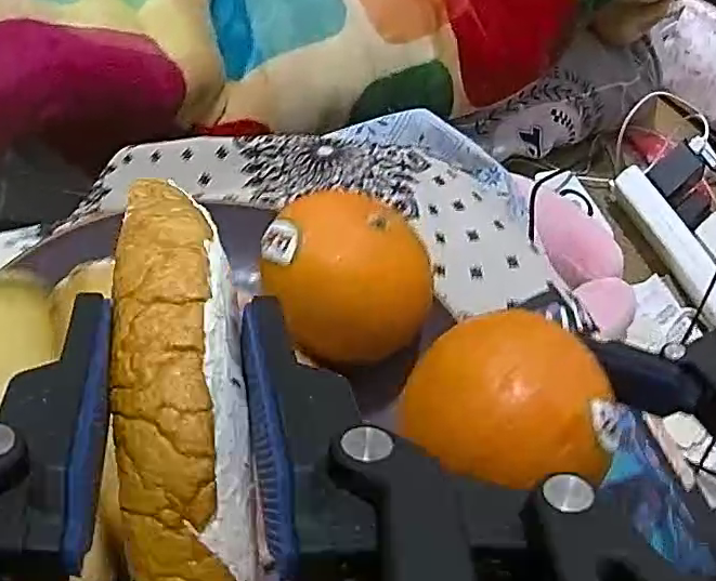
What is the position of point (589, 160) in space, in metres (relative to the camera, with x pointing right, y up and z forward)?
(0.269, 0.132, 0.719)

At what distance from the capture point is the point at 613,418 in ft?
0.562

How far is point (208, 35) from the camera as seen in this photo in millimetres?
447

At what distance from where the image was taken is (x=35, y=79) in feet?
1.100

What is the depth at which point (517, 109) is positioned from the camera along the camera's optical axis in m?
0.625

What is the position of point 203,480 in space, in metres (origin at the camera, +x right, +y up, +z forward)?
(-0.021, -0.028, 0.092)

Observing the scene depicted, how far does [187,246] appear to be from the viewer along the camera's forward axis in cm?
11.9

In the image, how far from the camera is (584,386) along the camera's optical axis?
6.68 inches

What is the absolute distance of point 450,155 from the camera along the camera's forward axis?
19.04 inches

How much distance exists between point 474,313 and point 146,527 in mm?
208

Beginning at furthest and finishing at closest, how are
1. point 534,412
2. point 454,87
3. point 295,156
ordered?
point 454,87, point 295,156, point 534,412

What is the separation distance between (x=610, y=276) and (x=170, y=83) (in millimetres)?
393

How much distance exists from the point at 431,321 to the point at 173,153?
180 millimetres

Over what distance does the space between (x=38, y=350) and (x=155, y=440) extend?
0.358 ft

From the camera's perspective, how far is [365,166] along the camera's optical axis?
31.2 cm

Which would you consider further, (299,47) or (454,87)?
(454,87)

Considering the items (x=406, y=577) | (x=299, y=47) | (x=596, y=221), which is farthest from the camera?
(x=596, y=221)

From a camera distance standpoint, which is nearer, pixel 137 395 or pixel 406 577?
pixel 406 577

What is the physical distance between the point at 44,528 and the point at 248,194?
0.862ft

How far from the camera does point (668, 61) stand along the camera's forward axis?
2.683ft

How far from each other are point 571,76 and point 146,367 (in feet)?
2.113

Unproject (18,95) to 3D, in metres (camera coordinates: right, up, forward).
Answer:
(-0.193, 0.109, 0.335)

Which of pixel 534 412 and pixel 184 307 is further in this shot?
pixel 534 412
